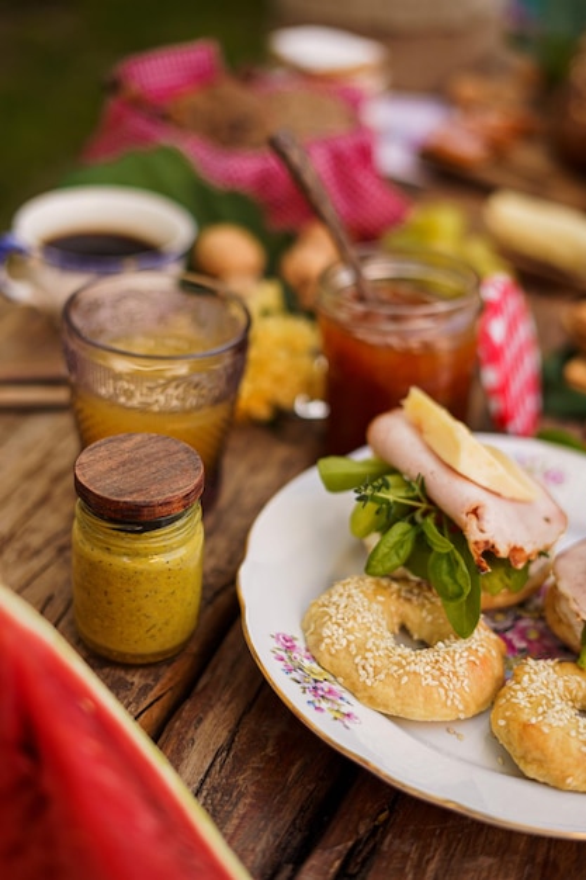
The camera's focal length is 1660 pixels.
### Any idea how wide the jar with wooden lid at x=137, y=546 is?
Approximately 52 mm.

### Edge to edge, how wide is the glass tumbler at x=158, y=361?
It measures about 95 mm.

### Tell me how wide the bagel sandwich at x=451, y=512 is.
About 98 mm.

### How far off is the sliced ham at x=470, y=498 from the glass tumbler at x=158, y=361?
Looks like 153 mm.

